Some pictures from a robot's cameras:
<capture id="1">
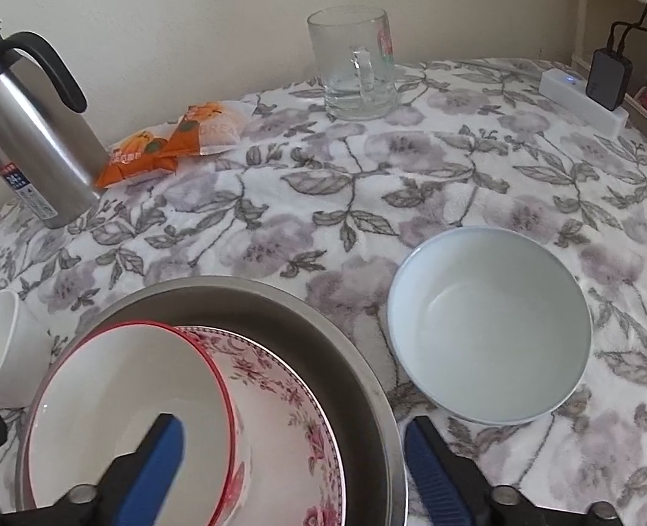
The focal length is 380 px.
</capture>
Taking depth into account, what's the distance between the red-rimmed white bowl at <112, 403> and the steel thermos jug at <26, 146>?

33.0 centimetres

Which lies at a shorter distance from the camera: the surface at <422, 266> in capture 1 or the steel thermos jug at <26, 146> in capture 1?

the surface at <422, 266> in capture 1

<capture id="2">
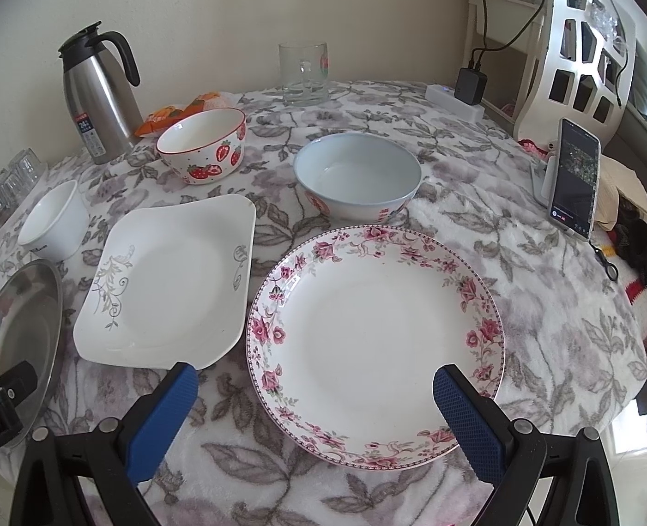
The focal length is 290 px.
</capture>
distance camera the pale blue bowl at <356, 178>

27.5 centimetres

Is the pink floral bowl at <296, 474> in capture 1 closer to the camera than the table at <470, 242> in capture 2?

yes

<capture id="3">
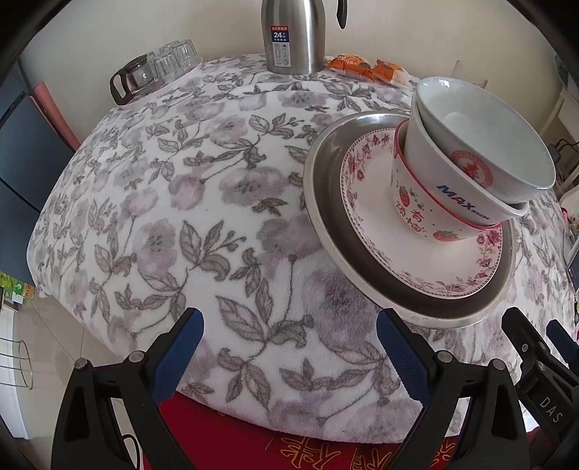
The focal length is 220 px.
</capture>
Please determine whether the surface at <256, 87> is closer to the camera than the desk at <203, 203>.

no

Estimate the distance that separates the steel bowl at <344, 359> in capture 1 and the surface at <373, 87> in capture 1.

29.0 centimetres

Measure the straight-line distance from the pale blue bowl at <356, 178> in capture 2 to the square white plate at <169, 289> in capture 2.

20.7 centimetres

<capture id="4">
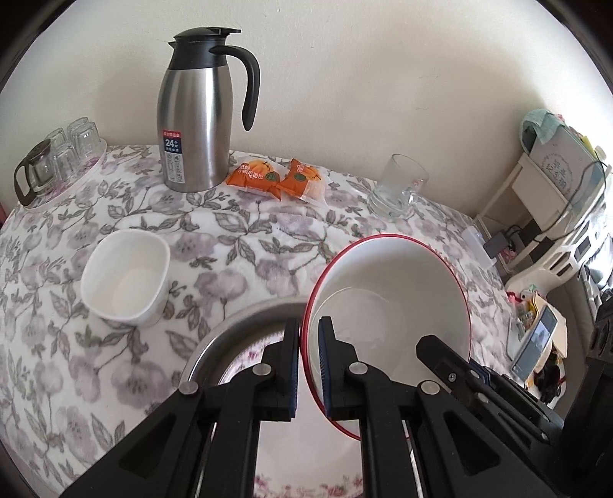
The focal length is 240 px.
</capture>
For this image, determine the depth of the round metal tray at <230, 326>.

20.0 centimetres

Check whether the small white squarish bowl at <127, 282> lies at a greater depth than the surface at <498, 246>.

no

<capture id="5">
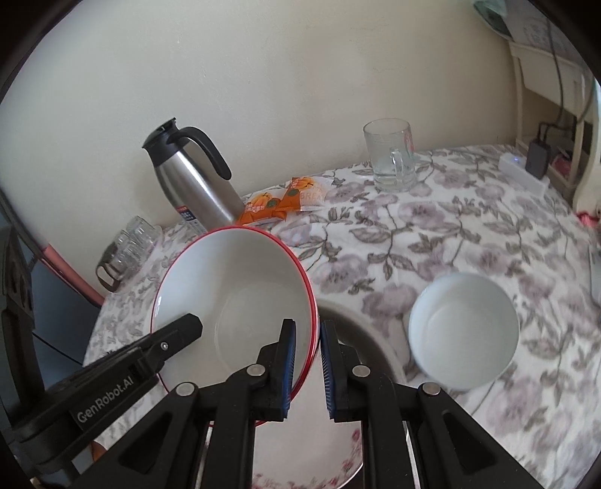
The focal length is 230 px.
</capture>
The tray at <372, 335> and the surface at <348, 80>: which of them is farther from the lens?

the surface at <348, 80>

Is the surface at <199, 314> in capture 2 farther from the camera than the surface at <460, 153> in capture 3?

yes

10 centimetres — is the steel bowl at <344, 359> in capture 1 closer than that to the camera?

no

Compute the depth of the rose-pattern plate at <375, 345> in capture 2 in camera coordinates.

19.7 centimetres

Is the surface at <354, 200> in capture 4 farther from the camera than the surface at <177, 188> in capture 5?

yes

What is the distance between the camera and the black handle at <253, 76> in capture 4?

23.0 centimetres

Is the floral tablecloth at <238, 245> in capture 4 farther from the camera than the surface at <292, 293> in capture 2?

yes

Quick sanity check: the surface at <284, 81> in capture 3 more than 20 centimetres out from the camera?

yes

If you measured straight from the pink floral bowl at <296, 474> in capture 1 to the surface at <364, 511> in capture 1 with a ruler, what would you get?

4.6 centimetres

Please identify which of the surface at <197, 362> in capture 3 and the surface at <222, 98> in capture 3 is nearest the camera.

the surface at <197, 362> in capture 3

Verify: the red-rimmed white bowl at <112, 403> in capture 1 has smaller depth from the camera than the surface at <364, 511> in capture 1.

no

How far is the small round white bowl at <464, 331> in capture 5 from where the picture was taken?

18.8 centimetres

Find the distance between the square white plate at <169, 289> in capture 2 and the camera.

22.5 centimetres

